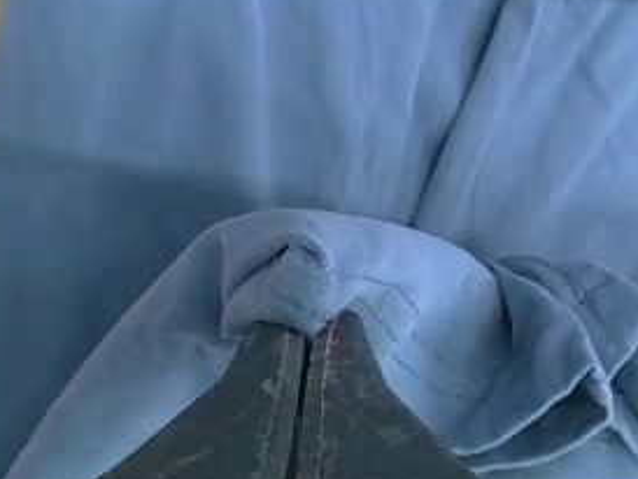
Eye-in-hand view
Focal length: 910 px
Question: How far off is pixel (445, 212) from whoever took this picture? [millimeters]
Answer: Around 270 mm.

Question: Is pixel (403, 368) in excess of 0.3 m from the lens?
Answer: No.

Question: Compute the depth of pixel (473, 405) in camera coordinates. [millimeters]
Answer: Around 207 mm.

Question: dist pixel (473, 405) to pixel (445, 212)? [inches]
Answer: Around 3.1 in.

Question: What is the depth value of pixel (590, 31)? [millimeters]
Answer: Around 282 mm.

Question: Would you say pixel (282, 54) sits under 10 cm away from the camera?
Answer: No.

